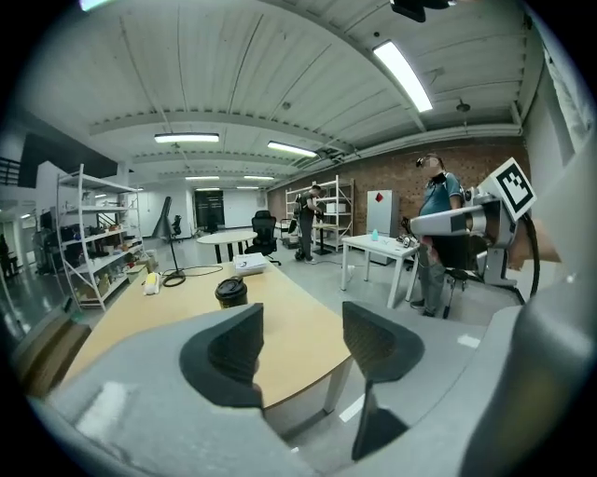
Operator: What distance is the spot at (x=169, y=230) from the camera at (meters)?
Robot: 0.594 m
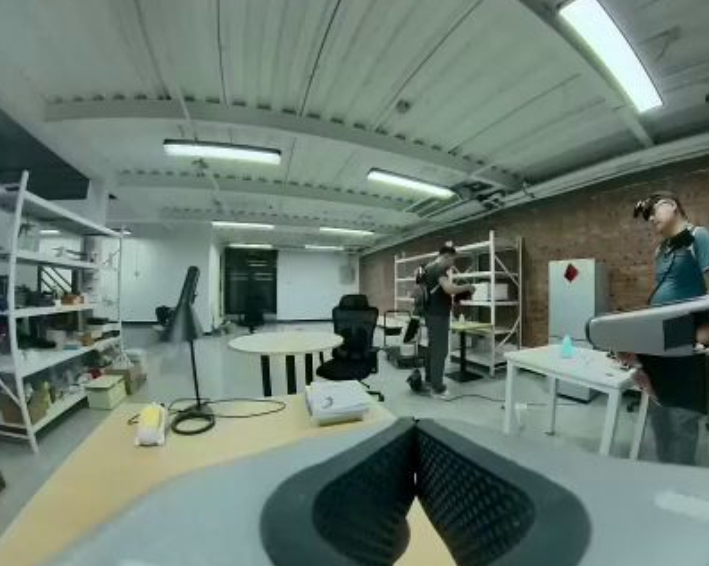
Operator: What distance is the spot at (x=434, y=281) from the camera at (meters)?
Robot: 2.476 m
